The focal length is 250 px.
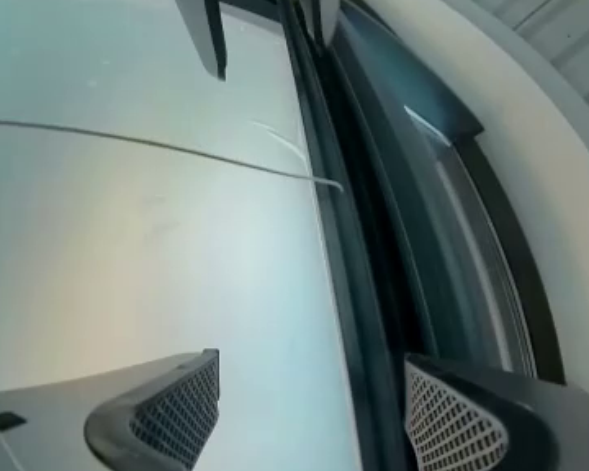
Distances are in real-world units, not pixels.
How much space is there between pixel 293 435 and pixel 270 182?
202 mm

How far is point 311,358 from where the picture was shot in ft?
0.560

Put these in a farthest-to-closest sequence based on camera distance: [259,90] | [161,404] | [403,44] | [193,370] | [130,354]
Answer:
[403,44], [259,90], [130,354], [193,370], [161,404]

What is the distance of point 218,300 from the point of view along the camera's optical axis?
0.157 meters

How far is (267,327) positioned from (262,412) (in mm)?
57

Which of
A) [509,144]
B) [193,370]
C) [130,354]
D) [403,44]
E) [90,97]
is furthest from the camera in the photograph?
[509,144]

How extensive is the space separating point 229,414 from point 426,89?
2.448ft

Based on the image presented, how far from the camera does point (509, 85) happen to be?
0.598 metres

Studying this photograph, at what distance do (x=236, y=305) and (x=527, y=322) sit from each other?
747mm

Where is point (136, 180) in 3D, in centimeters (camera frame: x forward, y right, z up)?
(15.7, -11.2, 3.9)

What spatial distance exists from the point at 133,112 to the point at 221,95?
94 mm

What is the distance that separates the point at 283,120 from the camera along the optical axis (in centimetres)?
26.8

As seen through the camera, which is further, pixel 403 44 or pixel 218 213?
pixel 403 44

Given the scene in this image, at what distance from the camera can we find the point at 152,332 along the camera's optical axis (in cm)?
12.8

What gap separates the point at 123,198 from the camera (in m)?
0.148

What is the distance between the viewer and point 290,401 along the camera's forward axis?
0.150m

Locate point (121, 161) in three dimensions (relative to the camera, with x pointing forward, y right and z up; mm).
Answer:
(155, -125, 54)

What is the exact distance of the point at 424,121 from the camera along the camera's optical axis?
63.5 centimetres

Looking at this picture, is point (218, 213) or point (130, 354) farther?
point (218, 213)

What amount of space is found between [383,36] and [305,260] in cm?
51.2

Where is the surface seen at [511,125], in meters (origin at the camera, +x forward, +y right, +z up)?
(0.606, 0.707, 0.365)

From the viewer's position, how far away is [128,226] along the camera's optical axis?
0.143m

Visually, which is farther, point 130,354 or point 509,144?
point 509,144
